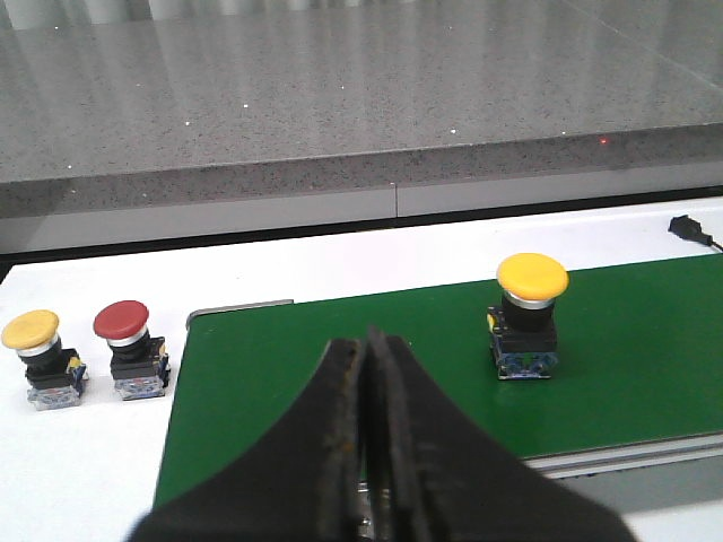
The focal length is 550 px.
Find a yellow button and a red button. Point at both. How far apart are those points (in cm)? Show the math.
Yellow button: at (536, 277), depth ≈ 31.8 cm
Red button: at (121, 318), depth ≈ 40.6 cm
Offset across the image ≈ 27.7 cm
Depth offset = 40.6 − 31.8 = 8.8 cm
Total distance = √(offset across the image² + depth offset²) = √(27.7² + 8.8²) = 29.1 cm
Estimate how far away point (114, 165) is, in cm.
56.1
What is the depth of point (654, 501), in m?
0.334
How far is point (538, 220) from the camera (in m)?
0.608
